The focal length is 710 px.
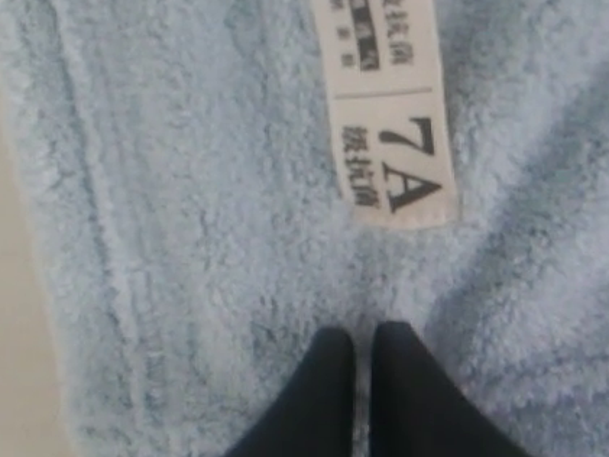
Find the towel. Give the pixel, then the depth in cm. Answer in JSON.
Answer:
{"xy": [190, 194], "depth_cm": 13.4}

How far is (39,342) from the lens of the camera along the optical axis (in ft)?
0.515

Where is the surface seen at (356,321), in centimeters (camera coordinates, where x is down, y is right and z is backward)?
(1.7, 0.9, -12.9)

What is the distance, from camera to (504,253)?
0.394 feet

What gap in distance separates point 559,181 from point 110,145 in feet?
0.269

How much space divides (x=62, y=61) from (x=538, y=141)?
87mm

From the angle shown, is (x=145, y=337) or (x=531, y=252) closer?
(x=531, y=252)

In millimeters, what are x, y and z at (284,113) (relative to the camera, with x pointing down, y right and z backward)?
(-20, -4, -126)

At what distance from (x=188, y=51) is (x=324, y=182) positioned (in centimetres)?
3.3

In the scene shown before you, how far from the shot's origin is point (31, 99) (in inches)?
5.46

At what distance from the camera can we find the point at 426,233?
123 millimetres

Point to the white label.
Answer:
[379,64]

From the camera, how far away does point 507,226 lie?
0.391 feet

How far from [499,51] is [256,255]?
0.056 metres

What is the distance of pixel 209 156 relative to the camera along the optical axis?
13.1 cm

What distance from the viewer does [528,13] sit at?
0.111 meters

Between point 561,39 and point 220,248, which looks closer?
point 561,39

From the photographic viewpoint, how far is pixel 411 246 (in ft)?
0.409
